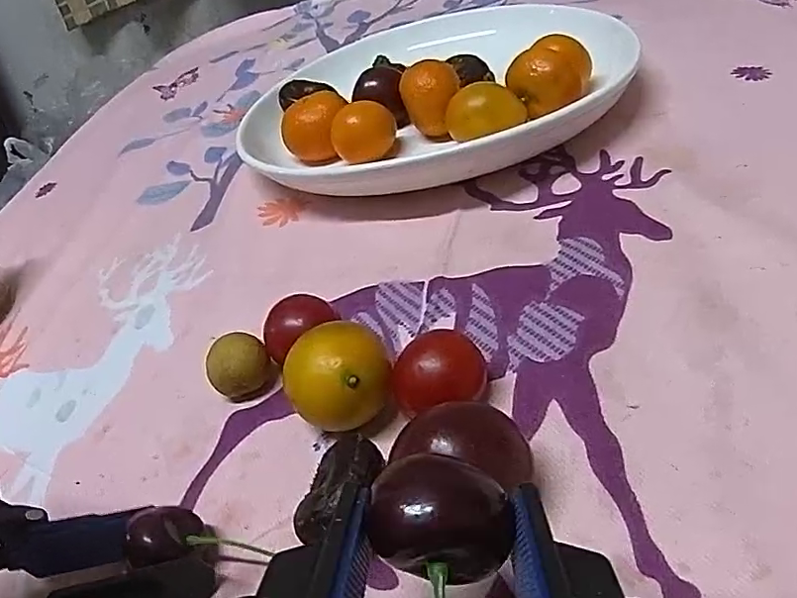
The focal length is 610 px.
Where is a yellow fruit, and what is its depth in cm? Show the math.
Location: (336, 367)
Edge pixels: (282, 376), (388, 376)
Size in the image = 388 - 282 = 106 px
Real size ≈ 3.6 cm
Distance = focal length * real size / size in the image = 610 * 3.6 / 106 = 20.7 cm
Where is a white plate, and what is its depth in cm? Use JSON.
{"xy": [489, 33], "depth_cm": 42.0}
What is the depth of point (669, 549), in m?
0.15
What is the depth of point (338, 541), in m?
0.10
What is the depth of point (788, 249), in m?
0.21
